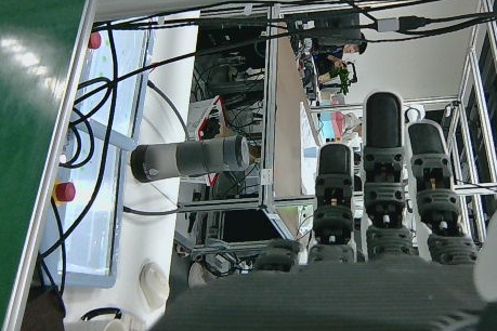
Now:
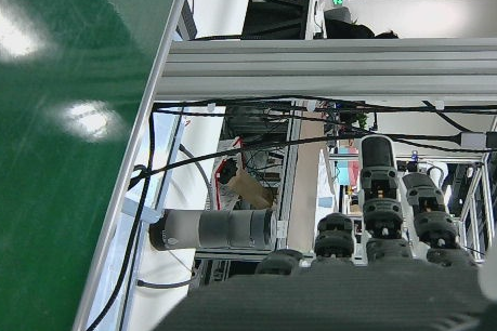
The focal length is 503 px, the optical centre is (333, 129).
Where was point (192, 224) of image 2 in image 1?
[169, 156]
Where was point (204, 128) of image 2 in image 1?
[174, 73]
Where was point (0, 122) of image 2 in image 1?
out of view
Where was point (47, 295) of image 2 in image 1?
[22, 119]
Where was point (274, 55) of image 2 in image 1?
out of view
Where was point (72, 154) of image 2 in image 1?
[29, 17]
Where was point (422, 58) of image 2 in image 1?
out of view
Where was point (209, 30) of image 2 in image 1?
out of view
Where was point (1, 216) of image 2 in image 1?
out of view
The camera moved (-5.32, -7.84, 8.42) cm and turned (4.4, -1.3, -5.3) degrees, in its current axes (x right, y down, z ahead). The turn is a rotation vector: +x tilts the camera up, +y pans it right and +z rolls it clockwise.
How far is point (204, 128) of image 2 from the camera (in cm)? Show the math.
Match in image 1: (174, 73)
Lens distortion: small
Corrected for the turn = (174, 73) rotated by (-4.4, 1.3, 5.3) degrees = (191, 98)
Parallax in y = 98 - 128 = -30 px
Pixels from centre = 98 - 129 = -31 px
Depth = (focal length × move down - pixels from centre × move ahead) / parallax = (503 × (-7.84) - (-31) × 8.42) / (-30) = (-3943.52 - (-261.02)) / (-30) = -3682.5 / (-30) = 122.8 cm
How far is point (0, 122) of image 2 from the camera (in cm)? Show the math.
Match in image 1: out of view, so can't triangulate
Depth by eye ≈ 20.6 cm
